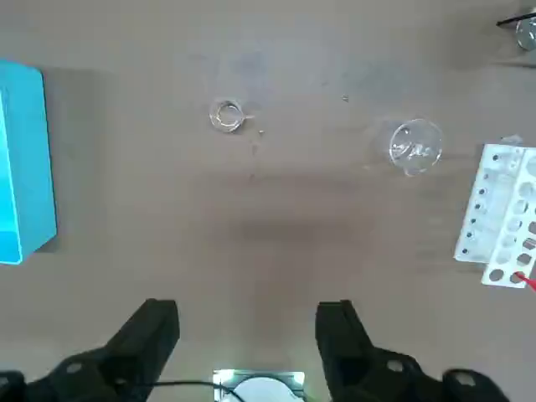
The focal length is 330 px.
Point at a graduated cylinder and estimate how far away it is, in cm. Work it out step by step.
Pixel: (414, 146)
Edges: (396, 165), (435, 125)
Size in pixels = √((435 - 396)² + (165 - 125)²) = 56 px
Real size ≈ 9.2 cm
Distance = focal length × real size / size in pixels = 330 × 9.2 / 56 = 54.2 cm
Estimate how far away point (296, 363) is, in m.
0.694
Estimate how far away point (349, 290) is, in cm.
64.2
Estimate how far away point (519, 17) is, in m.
0.470
